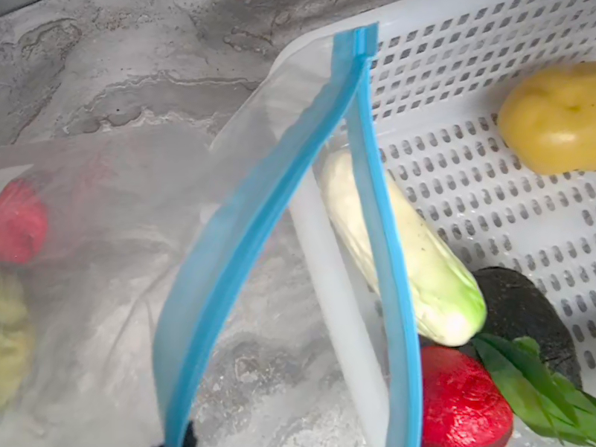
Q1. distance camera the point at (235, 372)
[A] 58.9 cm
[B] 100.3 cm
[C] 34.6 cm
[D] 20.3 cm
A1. [C] 34.6 cm

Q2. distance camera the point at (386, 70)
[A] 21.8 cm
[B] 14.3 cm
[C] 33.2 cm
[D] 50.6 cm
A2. [C] 33.2 cm

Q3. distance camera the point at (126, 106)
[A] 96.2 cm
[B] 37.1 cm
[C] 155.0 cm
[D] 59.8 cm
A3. [B] 37.1 cm

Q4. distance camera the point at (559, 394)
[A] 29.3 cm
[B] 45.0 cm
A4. [A] 29.3 cm

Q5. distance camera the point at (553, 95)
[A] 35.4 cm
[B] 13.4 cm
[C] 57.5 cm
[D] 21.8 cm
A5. [A] 35.4 cm

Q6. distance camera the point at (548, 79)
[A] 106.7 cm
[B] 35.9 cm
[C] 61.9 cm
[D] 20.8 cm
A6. [B] 35.9 cm

